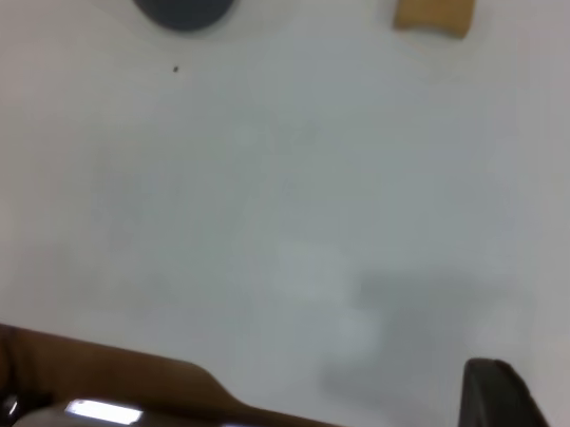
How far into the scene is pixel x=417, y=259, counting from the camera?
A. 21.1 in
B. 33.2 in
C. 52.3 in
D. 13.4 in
A. 21.1 in
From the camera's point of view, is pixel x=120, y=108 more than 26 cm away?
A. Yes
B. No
A. Yes
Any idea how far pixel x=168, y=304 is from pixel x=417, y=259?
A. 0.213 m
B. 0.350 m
A. 0.213 m
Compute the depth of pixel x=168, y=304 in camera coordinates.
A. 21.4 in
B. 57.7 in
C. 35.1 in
A. 21.4 in
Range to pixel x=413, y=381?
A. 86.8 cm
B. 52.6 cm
B. 52.6 cm
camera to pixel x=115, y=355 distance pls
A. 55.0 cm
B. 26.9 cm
A. 55.0 cm
